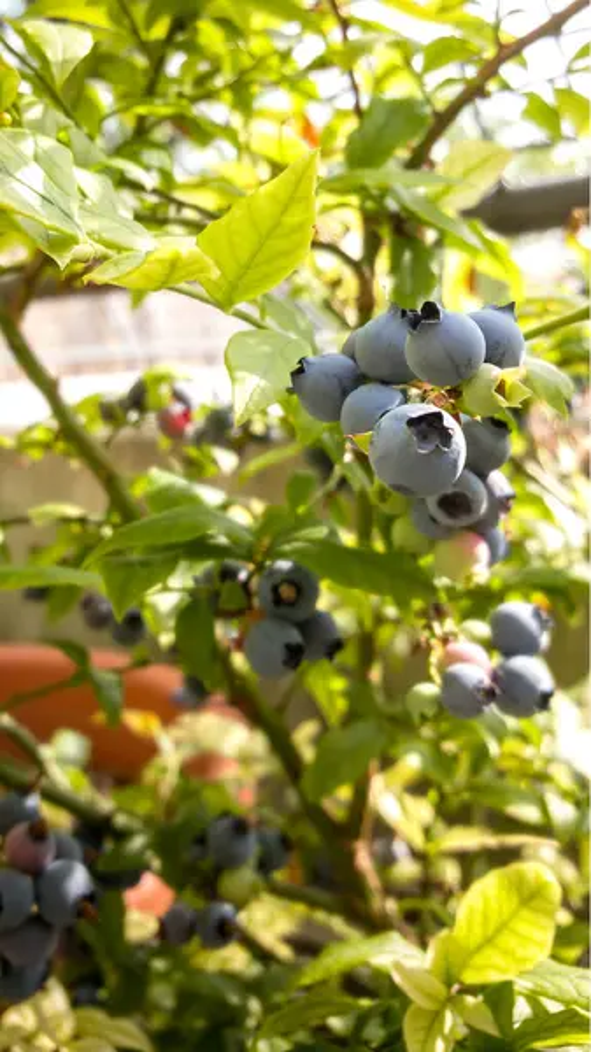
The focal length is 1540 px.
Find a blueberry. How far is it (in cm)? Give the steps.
Location: (418, 449)
Edge pixels: (372, 440), (463, 460)
Span in the image = sqrt((463 - 372)**2 + (460 - 440)**2) = 93 px
Actual span ~ 1.6 cm
Distance = focal length * actual span / span in the image = 1540 * 1.6 / 93 = 26.5 cm
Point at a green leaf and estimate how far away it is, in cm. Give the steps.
Location: (174, 530)
Edge pixels: (95, 549), (244, 526)
Span in the image = sqrt((244 - 95)**2 + (549 - 526)**2) = 151 px
Actual span ~ 3.2 cm
Distance = focal length * actual span / span in the image = 1540 * 3.2 / 151 = 32.6 cm
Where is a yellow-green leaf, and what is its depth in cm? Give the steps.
Location: (262, 235)
Edge pixels: (214, 298), (316, 156)
Span in the image = sqrt((316 - 214)**2 + (298 - 156)**2) = 175 px
Actual span ~ 3.0 cm
Distance = focal length * actual span / span in the image = 1540 * 3.0 / 175 = 26.4 cm
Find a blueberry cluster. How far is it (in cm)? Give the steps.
Location: (423, 426)
Edge pixels: (376, 318), (498, 560)
Span in the image = sqrt((498 - 376)**2 + (560 - 318)**2) = 271 px
Actual span ~ 4.8 cm
Distance = focal length * actual span / span in the image = 1540 * 4.8 / 271 = 27.3 cm
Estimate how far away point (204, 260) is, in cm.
26.7
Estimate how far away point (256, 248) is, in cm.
26.8
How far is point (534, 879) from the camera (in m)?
0.31
